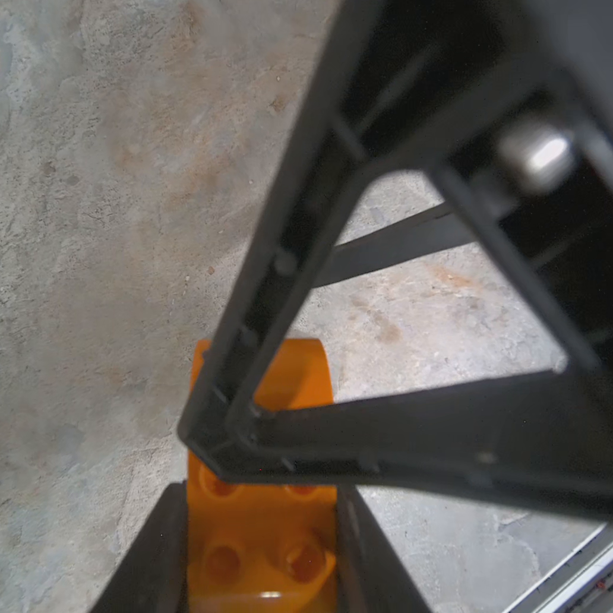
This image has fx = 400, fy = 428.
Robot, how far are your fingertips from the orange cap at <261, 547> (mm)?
The fingertips are 19 millimetres from the orange cap at <261, 547>.

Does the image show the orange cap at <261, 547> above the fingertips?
No.

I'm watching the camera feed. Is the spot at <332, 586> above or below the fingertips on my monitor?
The spot at <332, 586> appears below the fingertips in the image.

